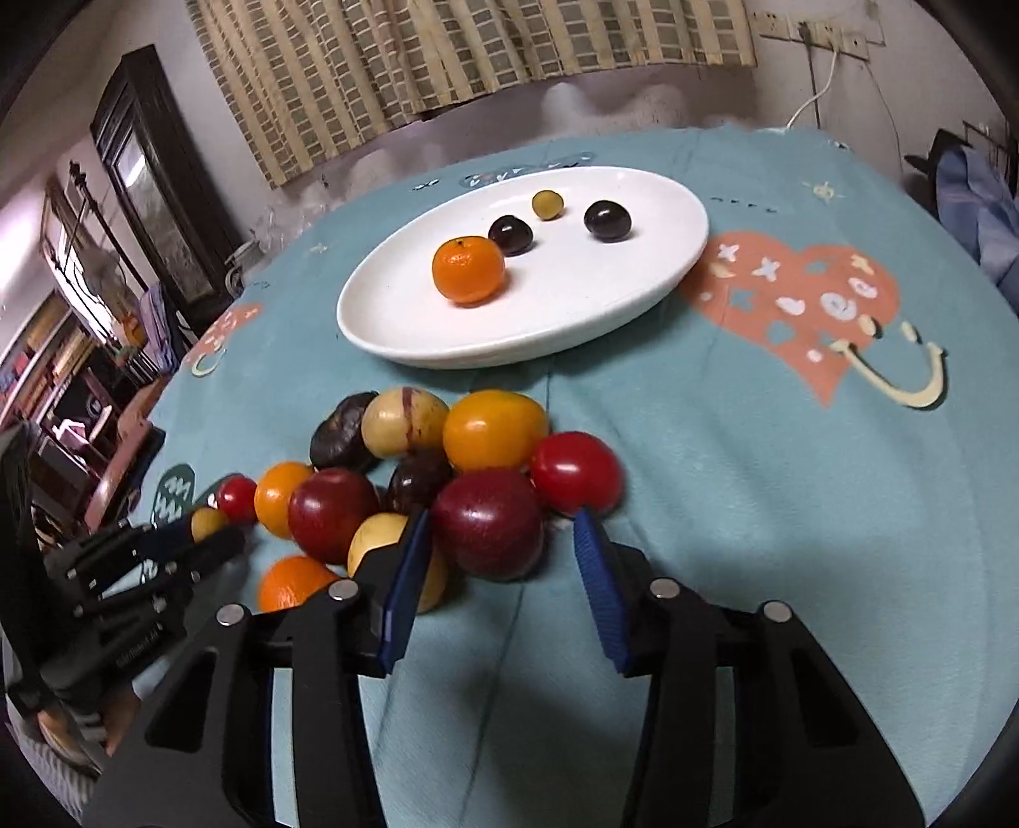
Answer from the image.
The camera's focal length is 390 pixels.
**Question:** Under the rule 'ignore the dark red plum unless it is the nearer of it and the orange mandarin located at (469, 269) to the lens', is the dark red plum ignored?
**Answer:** no

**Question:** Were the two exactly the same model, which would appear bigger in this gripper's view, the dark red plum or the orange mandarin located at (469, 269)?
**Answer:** the dark red plum

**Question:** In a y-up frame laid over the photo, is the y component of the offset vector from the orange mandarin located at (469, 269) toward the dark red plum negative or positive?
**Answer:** negative

